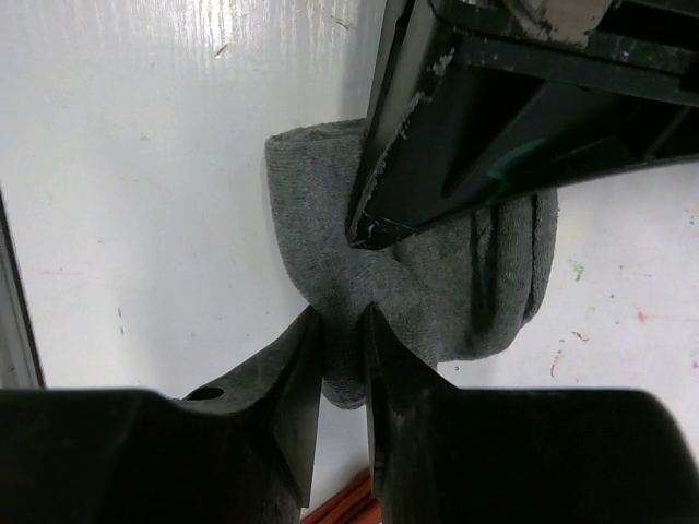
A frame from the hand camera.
How much distance separates the camera from the plain dark grey sock at <459, 284> (centimeters)? Digits only.
15.5

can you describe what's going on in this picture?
a gripper with two black fingers is closed around part of a folded grey knit fabric item on a whitish surface. another black piece of hardware comes in from the upper right over the fabric. the surface has small coloured marks and specks, and something reddish-brown pokes in at the bottom.

depth check: pixel <108, 489> vs pixel <455, 69>, which is farther
pixel <455, 69>

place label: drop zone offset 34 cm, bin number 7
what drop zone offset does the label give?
the label gives a drop zone offset of 34 cm.

I need to know which of pixel <263, 419> and pixel <19, 235> is farther from the camera.
pixel <19, 235>

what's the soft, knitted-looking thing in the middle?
it's a folded piece of grey knit fabric, which looks like a sock.

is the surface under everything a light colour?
yes, it's whitish

